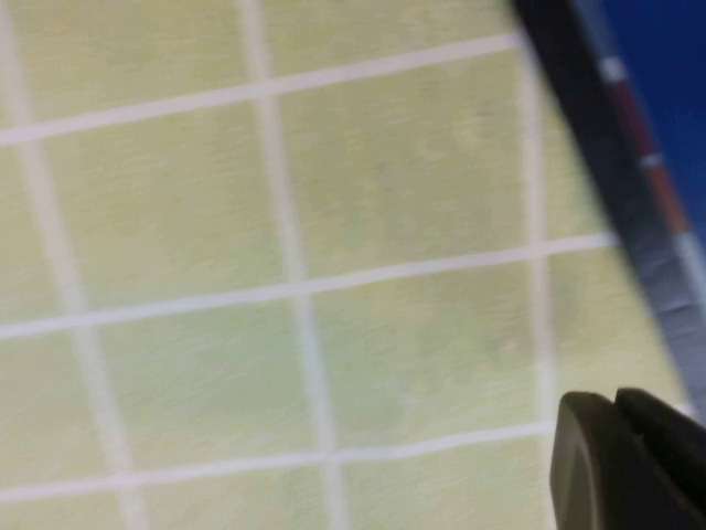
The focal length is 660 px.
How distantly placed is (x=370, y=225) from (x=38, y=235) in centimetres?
8.3

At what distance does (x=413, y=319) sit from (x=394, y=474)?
1.74 inches

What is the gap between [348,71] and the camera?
0.154m

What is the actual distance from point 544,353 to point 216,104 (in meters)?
0.102

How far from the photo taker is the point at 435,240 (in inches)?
6.44

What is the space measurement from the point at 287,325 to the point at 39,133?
76 millimetres

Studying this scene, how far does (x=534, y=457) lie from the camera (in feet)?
0.582

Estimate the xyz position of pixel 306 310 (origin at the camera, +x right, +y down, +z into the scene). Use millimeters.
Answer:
(-11, 9, 170)

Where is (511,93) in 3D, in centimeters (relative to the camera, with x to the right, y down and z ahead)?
(3.7, -4.2, 15.4)

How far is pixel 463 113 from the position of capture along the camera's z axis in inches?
6.11

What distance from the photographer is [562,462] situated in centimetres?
11.2

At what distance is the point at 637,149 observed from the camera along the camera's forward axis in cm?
15.5

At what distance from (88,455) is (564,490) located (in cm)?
13.0

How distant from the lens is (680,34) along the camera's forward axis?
0.484 feet

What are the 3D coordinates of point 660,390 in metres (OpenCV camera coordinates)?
(0.079, 0.029, 0.170)

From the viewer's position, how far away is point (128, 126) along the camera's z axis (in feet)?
0.525

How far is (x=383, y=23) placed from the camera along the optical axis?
15.1 centimetres
